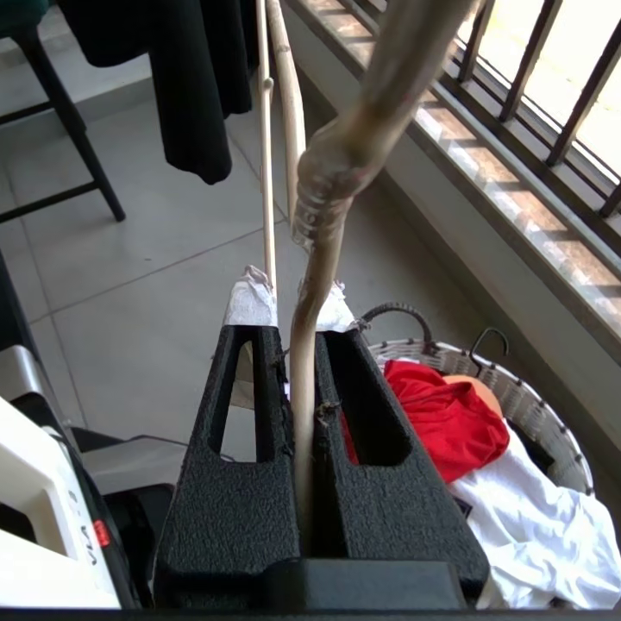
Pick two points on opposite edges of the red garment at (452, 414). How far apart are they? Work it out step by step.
True size ≈ 13.9 cm
Edge pixels: (424, 364), (482, 466)
Size in the image = √((482 − 424)² + (466 − 364)²) = 117 px
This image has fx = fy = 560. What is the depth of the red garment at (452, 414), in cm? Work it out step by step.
Distance = focal length × true size / size in the image = 560 × 13.9 / 117 = 66.5 cm
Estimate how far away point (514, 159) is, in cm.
98.5
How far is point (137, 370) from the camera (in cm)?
118.0
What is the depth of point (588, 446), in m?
0.999
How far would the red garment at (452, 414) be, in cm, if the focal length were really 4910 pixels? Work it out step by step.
Distance = focal length × true size / size in the image = 4910 × 13.9 / 117 = 583.3 cm
